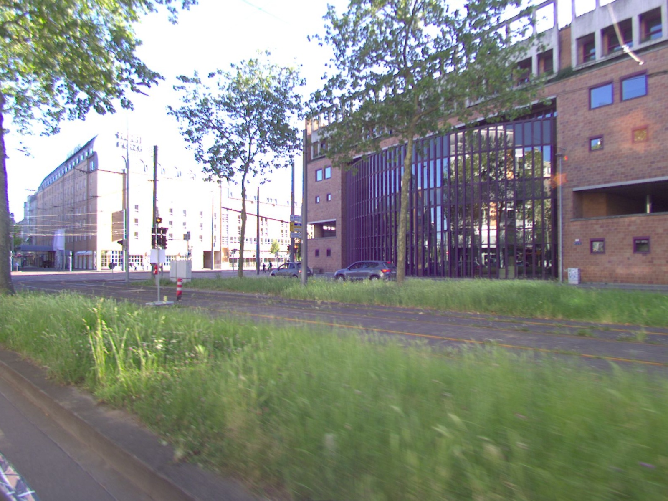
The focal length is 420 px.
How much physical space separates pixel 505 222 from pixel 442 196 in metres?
5.34

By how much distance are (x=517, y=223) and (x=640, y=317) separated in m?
22.8

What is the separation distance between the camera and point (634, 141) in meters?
26.1

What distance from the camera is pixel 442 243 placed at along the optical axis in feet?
112

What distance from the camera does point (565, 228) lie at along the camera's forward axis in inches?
1147

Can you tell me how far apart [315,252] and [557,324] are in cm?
4429

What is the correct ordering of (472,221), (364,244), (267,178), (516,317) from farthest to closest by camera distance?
(364,244)
(472,221)
(267,178)
(516,317)

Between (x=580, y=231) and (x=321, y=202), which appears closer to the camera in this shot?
(x=580, y=231)

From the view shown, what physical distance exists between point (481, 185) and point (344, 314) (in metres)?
24.8

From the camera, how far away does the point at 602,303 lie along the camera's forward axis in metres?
10.6

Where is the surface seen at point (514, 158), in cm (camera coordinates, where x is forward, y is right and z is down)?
(3121, 1332, -661)

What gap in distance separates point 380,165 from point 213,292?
79.1 feet

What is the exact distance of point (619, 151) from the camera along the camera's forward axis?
2674cm

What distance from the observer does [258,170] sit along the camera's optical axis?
26.7 meters

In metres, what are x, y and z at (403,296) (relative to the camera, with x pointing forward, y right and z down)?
(13.63, 2.26, 1.46)

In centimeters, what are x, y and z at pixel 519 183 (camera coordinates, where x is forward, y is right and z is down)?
(3114, 1374, -479)

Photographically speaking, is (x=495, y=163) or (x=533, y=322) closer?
(x=533, y=322)

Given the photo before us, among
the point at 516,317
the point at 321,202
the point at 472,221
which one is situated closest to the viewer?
the point at 516,317

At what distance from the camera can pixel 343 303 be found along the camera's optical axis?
14.0 metres

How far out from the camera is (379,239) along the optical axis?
156ft

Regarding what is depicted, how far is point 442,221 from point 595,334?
26697mm

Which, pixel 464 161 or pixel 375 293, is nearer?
pixel 375 293

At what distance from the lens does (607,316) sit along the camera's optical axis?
9766mm
